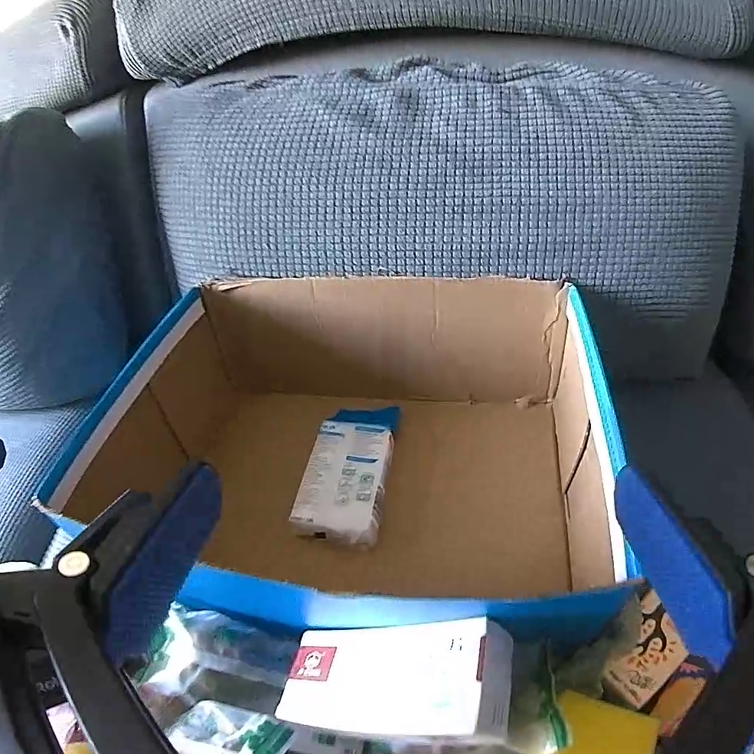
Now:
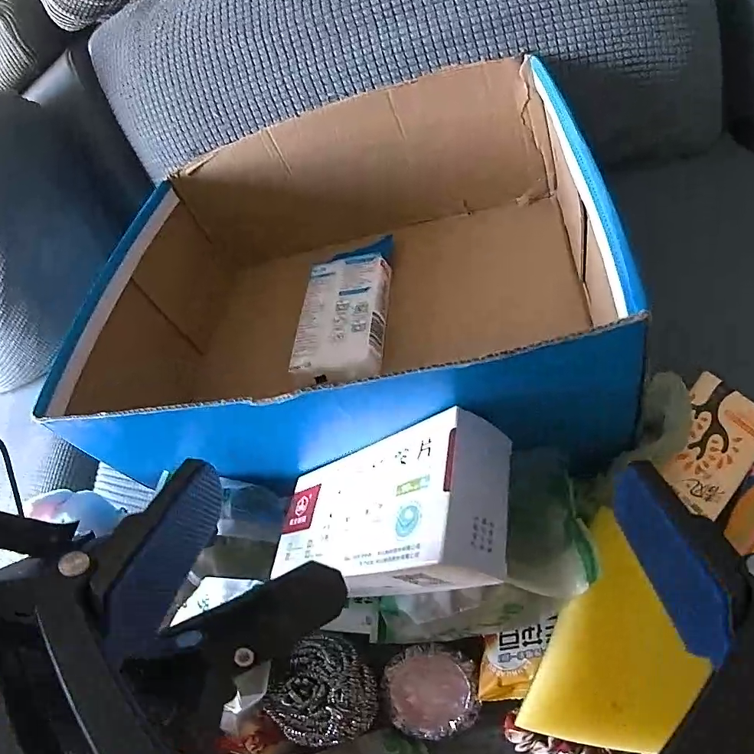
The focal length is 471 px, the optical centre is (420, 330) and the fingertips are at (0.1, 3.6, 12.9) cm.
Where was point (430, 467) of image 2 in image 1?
[460, 660]
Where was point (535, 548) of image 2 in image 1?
[518, 719]
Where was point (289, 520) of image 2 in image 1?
[298, 669]
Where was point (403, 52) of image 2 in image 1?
[461, 251]
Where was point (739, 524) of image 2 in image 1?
[665, 705]
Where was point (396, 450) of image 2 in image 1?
[424, 640]
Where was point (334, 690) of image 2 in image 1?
out of view
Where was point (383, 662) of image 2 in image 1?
out of view
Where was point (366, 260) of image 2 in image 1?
[375, 431]
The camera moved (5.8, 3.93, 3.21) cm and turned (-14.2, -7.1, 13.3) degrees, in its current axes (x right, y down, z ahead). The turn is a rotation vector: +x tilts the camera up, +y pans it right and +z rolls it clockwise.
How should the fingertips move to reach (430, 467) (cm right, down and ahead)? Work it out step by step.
Match in image 1: (460, 660)
Lens distortion: too large to triangulate
Depth by eye ≈ 14.2 cm
Right of the camera ≈ 0.3 cm
Down from the camera ≈ 4.3 cm
From the fingertips = (right, down, depth) - fingertips = (0.3, 4.3, 14.2) - (0.1, 3.6, 12.9) = (0.2, 0.7, 1.3) cm
Is that point where the fingertips would close? maybe
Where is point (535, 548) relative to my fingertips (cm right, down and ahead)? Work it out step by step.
Match in image 1: (518, 719)
Lens distortion: too large to triangulate
Depth by eye ≈ 14.6 cm
Right of the camera ≈ 3.9 cm
Down from the camera ≈ 7.5 cm
From the fingertips = (right, down, depth) - fingertips = (3.9, 7.5, 14.6) - (0.1, 3.6, 12.9) = (3.8, 3.9, 1.7) cm
Is that point where the fingertips would close? no
